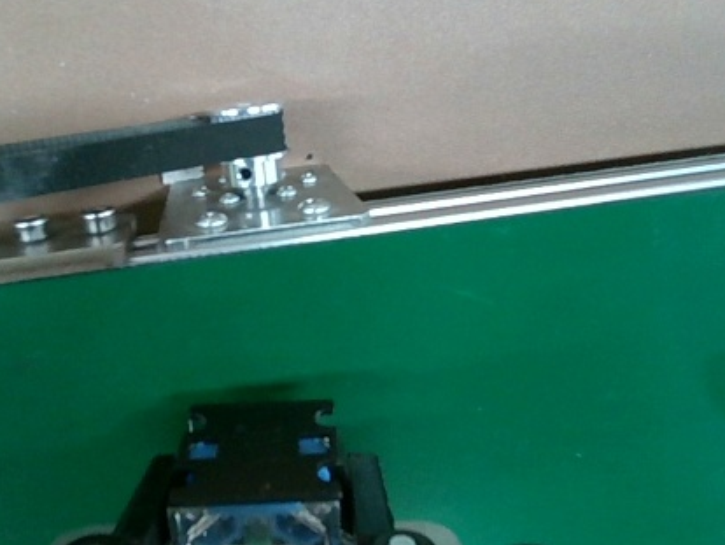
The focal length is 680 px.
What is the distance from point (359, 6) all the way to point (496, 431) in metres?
0.130

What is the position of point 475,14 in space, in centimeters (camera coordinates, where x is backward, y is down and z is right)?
(-21.4, -8.2, 3.6)

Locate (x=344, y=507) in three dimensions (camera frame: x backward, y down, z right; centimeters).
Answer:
(-13.8, 4.7, -0.4)

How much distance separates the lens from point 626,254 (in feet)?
0.569

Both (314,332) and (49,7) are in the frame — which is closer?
(314,332)

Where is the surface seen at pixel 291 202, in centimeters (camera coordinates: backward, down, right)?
(-17.2, -1.8, -1.8)

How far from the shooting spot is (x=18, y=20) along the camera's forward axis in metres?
0.183

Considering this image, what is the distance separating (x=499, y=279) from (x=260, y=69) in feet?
0.320

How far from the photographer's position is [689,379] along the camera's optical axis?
0.191 metres

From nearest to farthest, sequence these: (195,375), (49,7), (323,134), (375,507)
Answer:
(375,507) → (195,375) → (49,7) → (323,134)

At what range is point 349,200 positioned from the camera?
0.171 m

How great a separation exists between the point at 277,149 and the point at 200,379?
63 millimetres

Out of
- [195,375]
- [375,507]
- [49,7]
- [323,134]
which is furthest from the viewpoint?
[323,134]

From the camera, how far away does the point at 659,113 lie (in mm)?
242

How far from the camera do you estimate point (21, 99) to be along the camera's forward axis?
19.0 cm

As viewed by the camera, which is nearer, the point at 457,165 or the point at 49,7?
the point at 49,7

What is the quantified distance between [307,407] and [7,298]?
0.072 m

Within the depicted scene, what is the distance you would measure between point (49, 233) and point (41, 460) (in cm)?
5.4

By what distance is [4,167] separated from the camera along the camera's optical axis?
146 millimetres

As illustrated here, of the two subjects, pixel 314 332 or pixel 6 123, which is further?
pixel 6 123

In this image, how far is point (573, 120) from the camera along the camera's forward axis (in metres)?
0.235

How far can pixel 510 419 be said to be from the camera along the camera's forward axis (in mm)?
182

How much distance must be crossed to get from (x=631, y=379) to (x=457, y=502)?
0.185 feet
